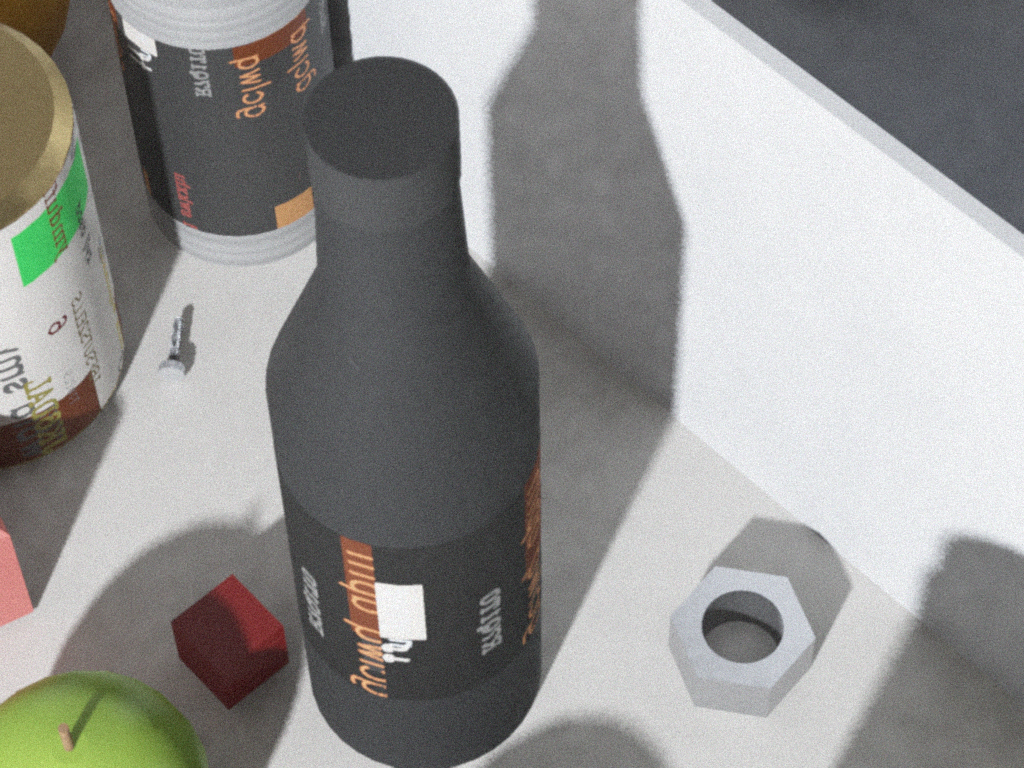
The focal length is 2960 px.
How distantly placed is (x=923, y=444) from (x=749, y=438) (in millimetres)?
78

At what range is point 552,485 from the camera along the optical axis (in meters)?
0.791

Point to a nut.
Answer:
[754,607]

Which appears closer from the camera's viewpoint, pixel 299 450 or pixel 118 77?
pixel 299 450

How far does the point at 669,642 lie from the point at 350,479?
0.520 ft

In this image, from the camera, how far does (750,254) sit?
71.2cm

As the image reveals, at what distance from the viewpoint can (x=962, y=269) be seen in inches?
25.34

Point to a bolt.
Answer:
(172,364)

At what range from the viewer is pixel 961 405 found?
2.236ft

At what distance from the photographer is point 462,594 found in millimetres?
673

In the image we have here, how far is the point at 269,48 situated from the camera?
755 millimetres

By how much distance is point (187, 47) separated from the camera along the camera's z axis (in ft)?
2.456

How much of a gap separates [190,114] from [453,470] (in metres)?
0.183

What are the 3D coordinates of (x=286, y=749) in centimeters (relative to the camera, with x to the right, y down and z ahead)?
(-5.7, 9.3, 75.1)

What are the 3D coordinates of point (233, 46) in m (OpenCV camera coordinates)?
(-0.070, -0.085, 0.749)

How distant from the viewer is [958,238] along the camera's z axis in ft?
2.089

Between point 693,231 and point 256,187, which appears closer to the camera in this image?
point 693,231

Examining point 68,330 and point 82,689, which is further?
point 68,330

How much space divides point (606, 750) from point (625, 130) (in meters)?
0.157
